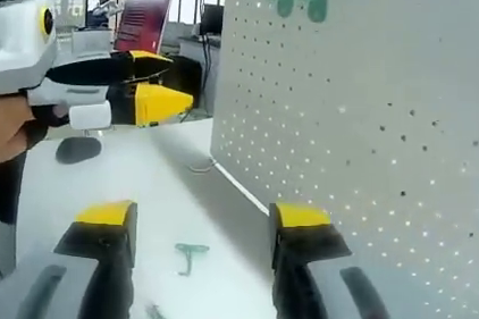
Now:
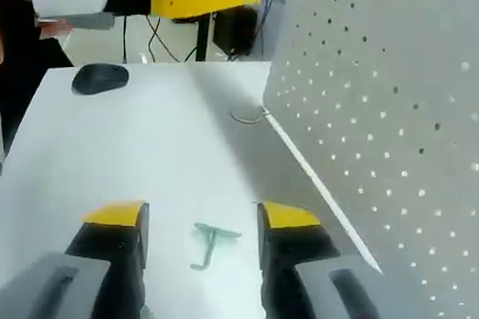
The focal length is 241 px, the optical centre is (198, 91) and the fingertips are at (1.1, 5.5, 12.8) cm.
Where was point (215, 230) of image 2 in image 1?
[191, 248]
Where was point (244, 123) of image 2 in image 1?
[198, 172]
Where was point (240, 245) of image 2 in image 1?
[211, 259]
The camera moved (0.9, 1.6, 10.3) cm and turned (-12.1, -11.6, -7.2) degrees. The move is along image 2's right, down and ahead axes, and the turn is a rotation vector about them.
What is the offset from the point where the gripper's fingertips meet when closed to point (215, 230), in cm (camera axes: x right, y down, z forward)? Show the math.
In image 1: (191, 248)
Lens distortion: too large to triangulate
Estimated depth ≈ 19.3 cm
Right of the camera ≈ 1.6 cm
Down from the camera ≈ 12.7 cm
Offset = (right, down, depth) − fingertips = (1.6, 12.7, 19.3) − (1.1, 5.5, 12.8) = (0.5, 7.2, 6.5) cm
Is that point where the fingertips would close? no
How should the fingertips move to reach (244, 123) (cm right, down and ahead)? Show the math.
In image 1: (198, 172)
Lens distortion: small
With the camera's turn undone = (198, 172) rotated by (12.1, 11.6, 7.2) degrees = (240, 122)
Shift in x = 240 − 244 = -4 px, too small to triangulate
Estimated depth ≈ 34.9 cm
Right of the camera ≈ 6.9 cm
Down from the camera ≈ 4.7 cm
Offset = (right, down, depth) − fingertips = (6.9, 4.7, 34.9) − (1.1, 5.5, 12.8) = (5.8, -0.8, 22.1) cm
Is that point where the fingertips would close? no
